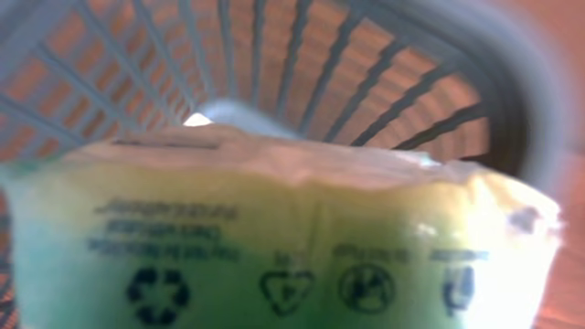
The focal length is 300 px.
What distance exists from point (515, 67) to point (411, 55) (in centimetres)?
6.0

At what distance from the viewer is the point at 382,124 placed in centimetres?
27.0

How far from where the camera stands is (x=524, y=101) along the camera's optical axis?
0.16 m

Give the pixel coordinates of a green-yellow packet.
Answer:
(273,228)

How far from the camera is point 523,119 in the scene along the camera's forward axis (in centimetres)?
15.8

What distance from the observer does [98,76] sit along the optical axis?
8.76 inches

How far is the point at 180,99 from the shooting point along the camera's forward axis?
333 millimetres

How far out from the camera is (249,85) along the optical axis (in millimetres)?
333

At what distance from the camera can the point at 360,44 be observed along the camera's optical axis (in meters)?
0.21

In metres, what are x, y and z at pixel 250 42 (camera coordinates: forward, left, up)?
(0.269, 0.039, 0.112)

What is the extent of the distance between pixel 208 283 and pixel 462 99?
0.20 meters

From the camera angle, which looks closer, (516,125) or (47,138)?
(516,125)

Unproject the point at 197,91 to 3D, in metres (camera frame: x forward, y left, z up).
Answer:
(0.350, 0.113, 0.087)

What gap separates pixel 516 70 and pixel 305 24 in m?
0.14

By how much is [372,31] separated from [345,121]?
0.11m

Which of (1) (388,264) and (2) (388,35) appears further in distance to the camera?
(2) (388,35)

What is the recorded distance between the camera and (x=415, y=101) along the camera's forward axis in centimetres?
22.5

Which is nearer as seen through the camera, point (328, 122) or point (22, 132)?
point (22, 132)
